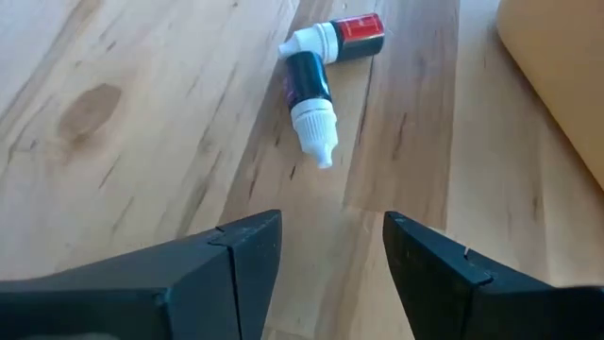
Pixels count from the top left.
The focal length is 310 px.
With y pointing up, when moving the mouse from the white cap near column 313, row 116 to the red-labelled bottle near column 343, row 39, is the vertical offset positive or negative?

positive

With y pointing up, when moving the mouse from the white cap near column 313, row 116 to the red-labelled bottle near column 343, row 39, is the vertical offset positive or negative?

positive

